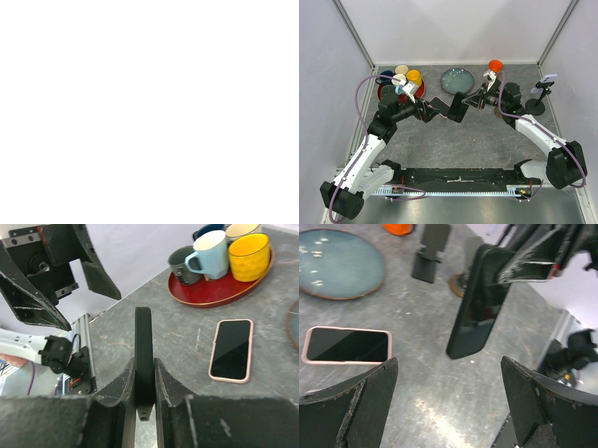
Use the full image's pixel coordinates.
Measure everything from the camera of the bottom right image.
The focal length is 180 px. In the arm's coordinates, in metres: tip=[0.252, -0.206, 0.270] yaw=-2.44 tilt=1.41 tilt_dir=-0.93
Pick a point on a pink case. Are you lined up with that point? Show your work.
Pink case: pixel (345, 345)
Going straight down, the gripper lands at: (404, 407)
Gap right in the image ≈ -0.130 m
Gap up in the image ≈ 0.106 m
Image right, in the arm's axes = (cos(yaw), sin(yaw)) = (cos(-2.44), sin(-2.44)) = (-0.764, -0.645)
Image up, in the arm's axes = (-sin(yaw), cos(yaw)) = (0.645, -0.764)
Move = gap right * image right + gap up * image up = -0.130 * (-0.764, -0.645) + 0.106 * (0.645, -0.764) = (0.168, 0.003) m
New position = tip + move = (0.252, -0.206) + (0.168, 0.003) = (0.420, -0.203) m
Length of the move = sqrt(0.168^2 + 0.003^2) = 0.168 m
Lined up (within 0.02 m)? 0.168 >= 0.02, so no
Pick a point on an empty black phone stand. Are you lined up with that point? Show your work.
Empty black phone stand: pixel (431, 249)
Going straight down, the gripper lands at: (404, 407)
Gap right in the image ≈ 0.012 m
Gap up in the image ≈ 0.375 m
Image right, in the arm's axes = (cos(yaw), sin(yaw)) = (cos(-2.44), sin(-2.44)) = (-0.764, -0.645)
Image up, in the arm's axes = (-sin(yaw), cos(yaw)) = (0.645, -0.764)
Move = gap right * image right + gap up * image up = 0.012 * (-0.764, -0.645) + 0.375 * (0.645, -0.764) = (0.233, -0.294) m
New position = tip + move = (0.252, -0.206) + (0.233, -0.294) = (0.485, -0.500) m
Length of the move = sqrt(0.233^2 + (-0.294)^2) = 0.375 m
Lined up (within 0.02 m)? 0.375 >= 0.02, so no
